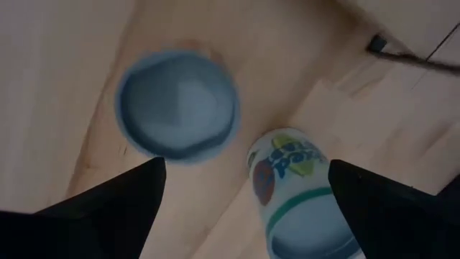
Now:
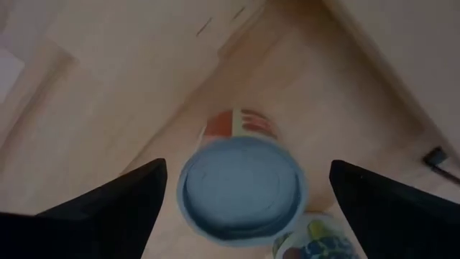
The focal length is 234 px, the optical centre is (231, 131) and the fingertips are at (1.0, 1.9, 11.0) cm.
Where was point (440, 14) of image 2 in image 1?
out of view
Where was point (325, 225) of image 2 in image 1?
[288, 135]
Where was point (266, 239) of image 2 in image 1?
[213, 150]
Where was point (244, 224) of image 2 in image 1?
[195, 141]
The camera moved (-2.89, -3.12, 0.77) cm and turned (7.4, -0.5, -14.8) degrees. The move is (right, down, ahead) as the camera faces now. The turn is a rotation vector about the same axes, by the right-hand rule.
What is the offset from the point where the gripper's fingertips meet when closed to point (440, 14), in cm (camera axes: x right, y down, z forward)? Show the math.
Same point in image 1: out of view, so can't triangulate
Estimated depth ≈ 9.9 cm
Right of the camera = (x − centre x) × depth / focal length = (440 − 231) × 9.9 / 234 = 8.8 cm
Down from the camera = (y − centre y) × depth / focal length = (14 − 131) × 9.9 / 234 = -5.0 cm
Offset = (right, down, depth) − fingertips = (8.8, -5.0, 9.9) − (1.0, 1.9, 11.0) = (7.8, -6.9, -1.1) cm
Between the fingers? no
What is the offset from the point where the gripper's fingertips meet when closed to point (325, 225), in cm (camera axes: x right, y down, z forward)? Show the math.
Same point in image 1: (288, 135)
Lens distortion: small
Corrected for the turn = (288, 135) rotated by (-7.4, 0.5, 14.8) degrees = (284, 180)
Shift in y = 180 − 225 = -45 px
Pixels from centre = 180 − 131 = 49 px
Depth = (focal length × move down − pixels from centre × move ahead) / shift = (234 × (-3.12) − 49 × 0.77) / (-45) = (-730.08 − 37.73) / (-45) = -767.81 / (-45) = 17.1 cm
Right of the camera = (x − centre x) × depth / focal length = (325 − 231) × 17.1 / 234 = 6.9 cm
Down from the camera = (y − centre y) × depth / focal length = (225 − 131) × 17.1 / 234 = 6.9 cm
Offset = (right, down, depth) − fingertips = (6.9, 6.9, 17.1) − (1.0, 1.9, 11.0) = (5.9, 5.0, 6.1) cm
Between the fingers? no
